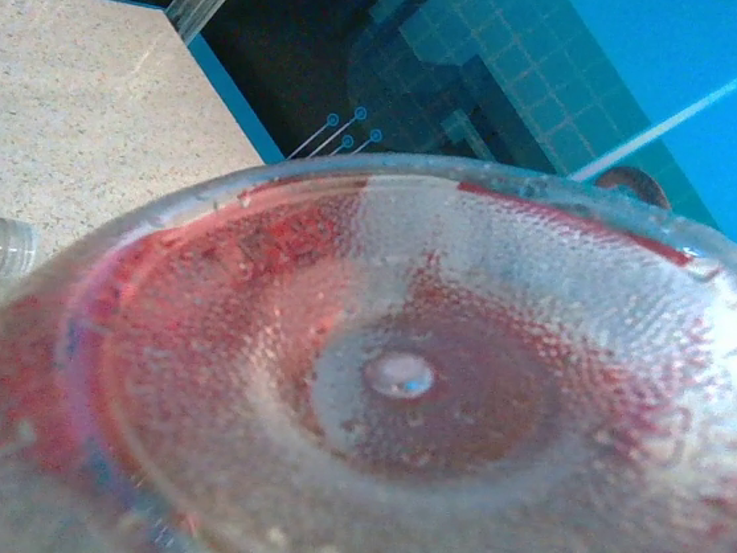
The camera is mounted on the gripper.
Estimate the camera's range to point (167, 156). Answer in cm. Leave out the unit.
55.3
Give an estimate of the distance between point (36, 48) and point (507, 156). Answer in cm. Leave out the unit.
51.9
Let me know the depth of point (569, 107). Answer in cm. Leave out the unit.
58.5
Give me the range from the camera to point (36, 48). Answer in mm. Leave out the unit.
486
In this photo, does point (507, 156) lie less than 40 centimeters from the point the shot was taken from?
nope
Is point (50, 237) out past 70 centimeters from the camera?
nope
